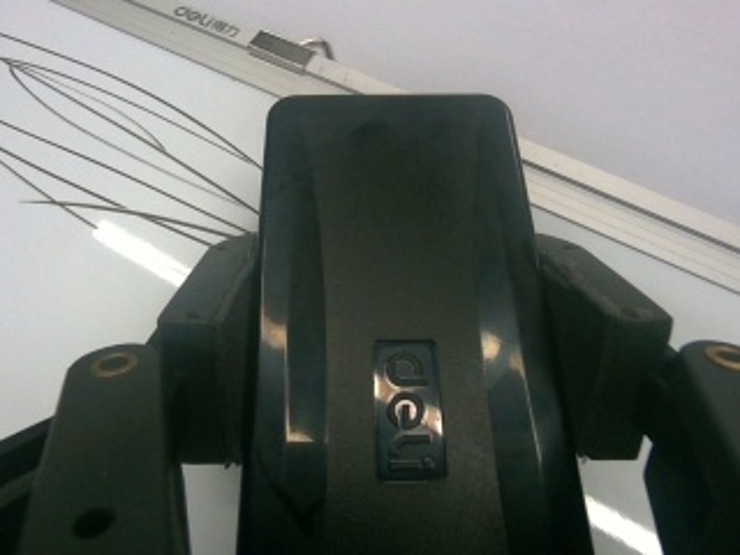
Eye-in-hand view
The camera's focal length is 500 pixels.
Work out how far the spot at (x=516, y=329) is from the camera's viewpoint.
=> 83 mm.
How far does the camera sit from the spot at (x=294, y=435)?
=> Approximately 73 mm.
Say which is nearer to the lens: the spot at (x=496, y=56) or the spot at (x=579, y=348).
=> That would be the spot at (x=579, y=348).
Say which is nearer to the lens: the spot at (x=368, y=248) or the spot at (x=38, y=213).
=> Should be the spot at (x=368, y=248).
